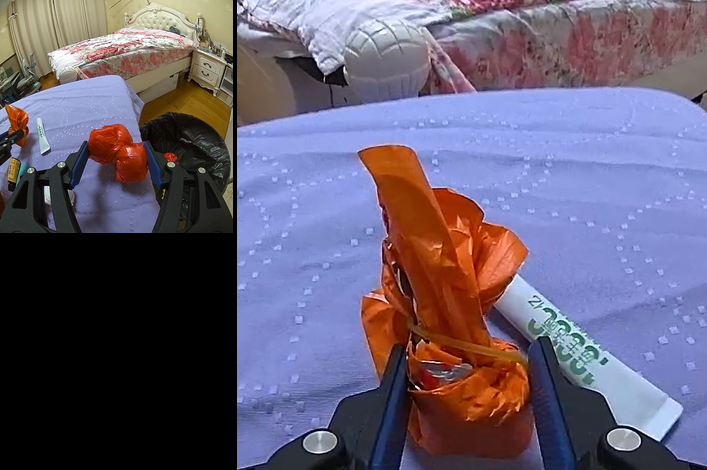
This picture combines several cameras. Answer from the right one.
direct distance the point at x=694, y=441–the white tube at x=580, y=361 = 5.4 centimeters
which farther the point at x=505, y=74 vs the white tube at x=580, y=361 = The point at x=505, y=74
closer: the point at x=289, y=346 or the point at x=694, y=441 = The point at x=694, y=441
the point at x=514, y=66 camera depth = 60.2 centimeters
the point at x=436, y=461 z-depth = 13.6 centimeters
